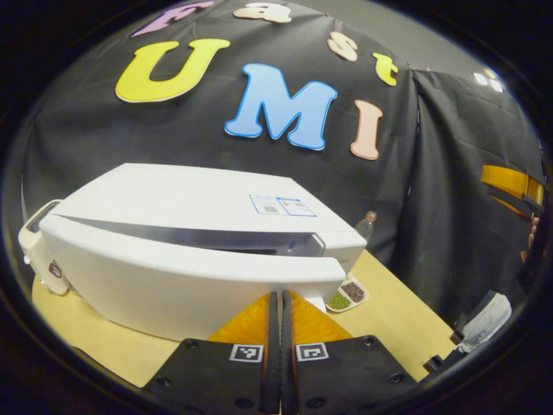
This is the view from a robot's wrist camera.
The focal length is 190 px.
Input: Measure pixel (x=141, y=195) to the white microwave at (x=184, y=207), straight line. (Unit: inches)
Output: About 2.8in.
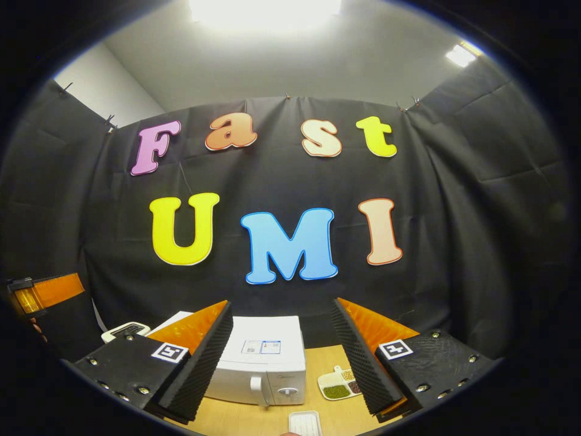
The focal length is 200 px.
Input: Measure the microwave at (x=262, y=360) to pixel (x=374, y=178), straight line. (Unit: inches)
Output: About 32.4in.
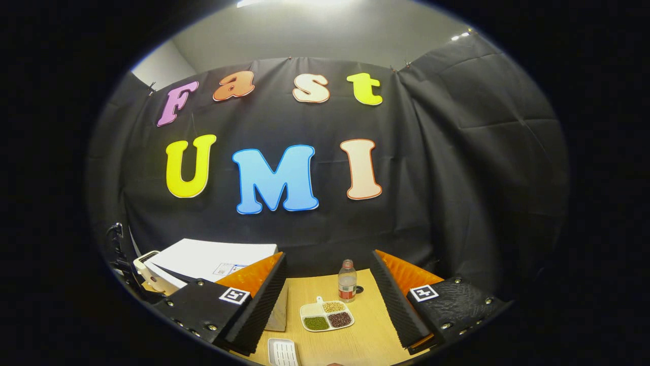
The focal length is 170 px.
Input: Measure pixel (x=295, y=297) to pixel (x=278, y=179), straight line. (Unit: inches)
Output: About 20.8in.
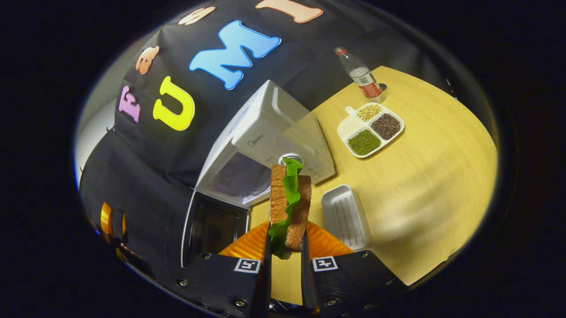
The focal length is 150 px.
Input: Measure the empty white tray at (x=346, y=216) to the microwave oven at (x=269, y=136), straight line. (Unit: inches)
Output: About 8.9in.
